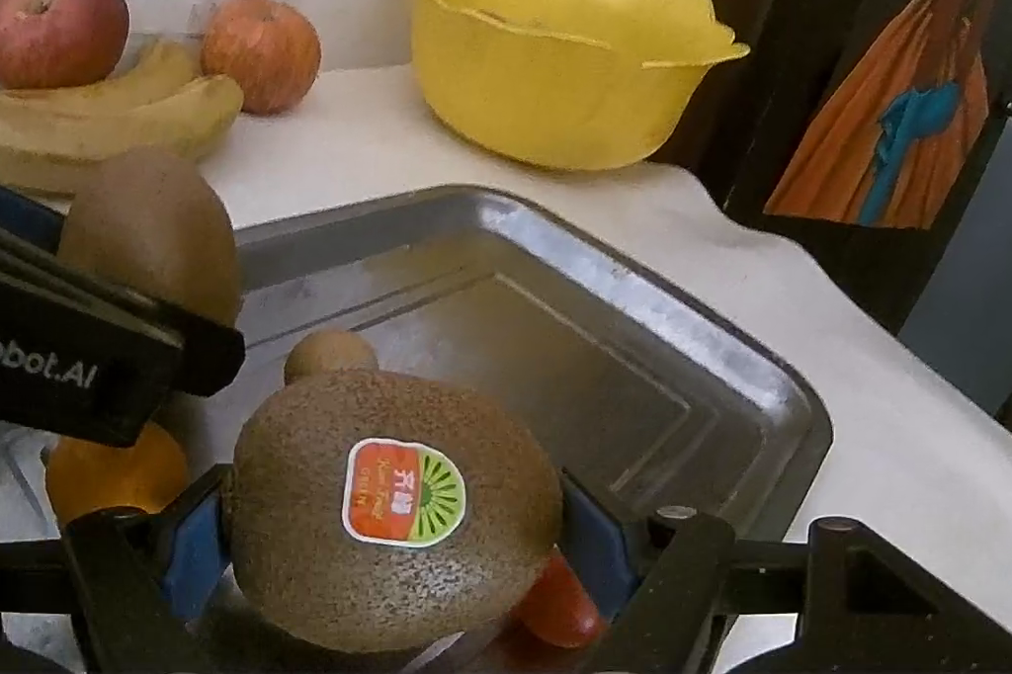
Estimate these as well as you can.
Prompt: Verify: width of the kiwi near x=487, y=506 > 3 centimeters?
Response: yes

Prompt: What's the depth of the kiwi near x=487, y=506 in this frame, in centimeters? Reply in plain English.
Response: The estimated depth of the kiwi near x=487, y=506 from the camera is 11 centimeters.

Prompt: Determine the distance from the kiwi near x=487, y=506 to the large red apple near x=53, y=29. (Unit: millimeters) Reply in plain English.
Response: The straight-line distance between the kiwi near x=487, y=506 and the large red apple near x=53, y=29 is 280 millimeters.

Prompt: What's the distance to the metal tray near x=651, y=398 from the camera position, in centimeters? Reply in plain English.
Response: The distance between the lens and the metal tray near x=651, y=398 is 26 centimeters.

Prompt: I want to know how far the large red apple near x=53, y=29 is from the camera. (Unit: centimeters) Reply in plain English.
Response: Relative to the camera, the large red apple near x=53, y=29 sits at a depth of 28 centimeters.

